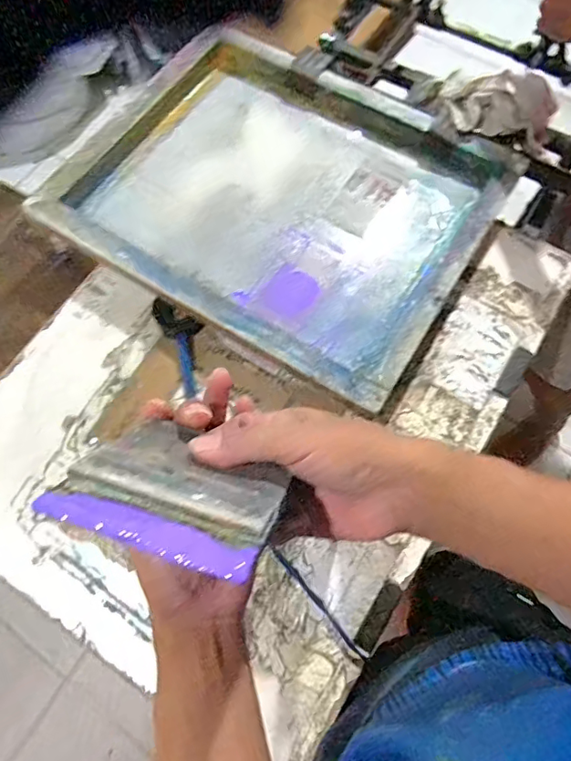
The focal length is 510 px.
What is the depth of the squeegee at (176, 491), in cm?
27.9
